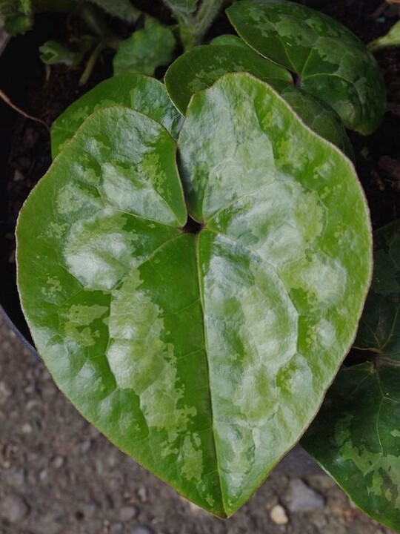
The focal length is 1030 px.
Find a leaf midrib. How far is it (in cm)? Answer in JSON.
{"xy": [209, 373], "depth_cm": 25.4}
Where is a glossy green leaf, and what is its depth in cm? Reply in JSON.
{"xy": [201, 293], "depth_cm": 25.8}
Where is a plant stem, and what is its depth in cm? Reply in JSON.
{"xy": [91, 63], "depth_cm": 34.5}
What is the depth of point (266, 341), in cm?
24.9
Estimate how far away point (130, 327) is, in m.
0.255
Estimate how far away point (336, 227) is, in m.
0.240
